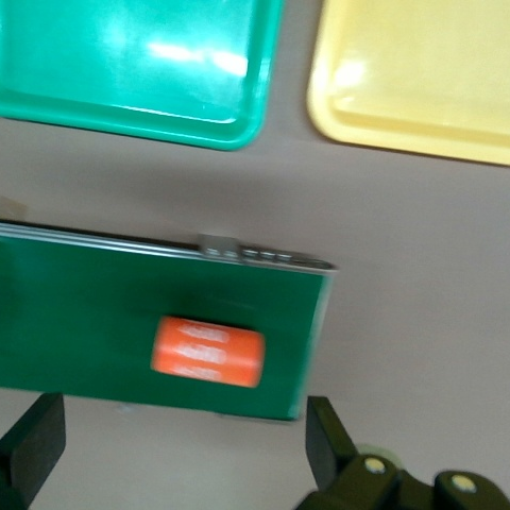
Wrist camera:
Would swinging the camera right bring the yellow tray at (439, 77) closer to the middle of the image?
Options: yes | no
yes
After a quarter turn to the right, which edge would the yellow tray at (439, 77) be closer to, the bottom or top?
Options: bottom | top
bottom
